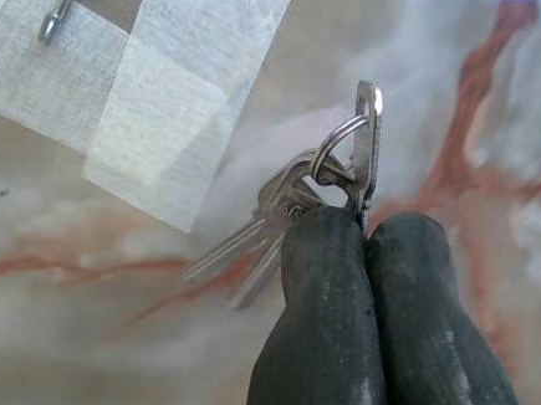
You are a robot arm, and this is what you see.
From the viewpoint of this photo, the point at (15, 134) is 14 centimeters away.
Looking through the camera, the point at (478, 0) is about 15 centimeters away.
The camera sees the point at (202, 102) at a depth of 14 centimeters.
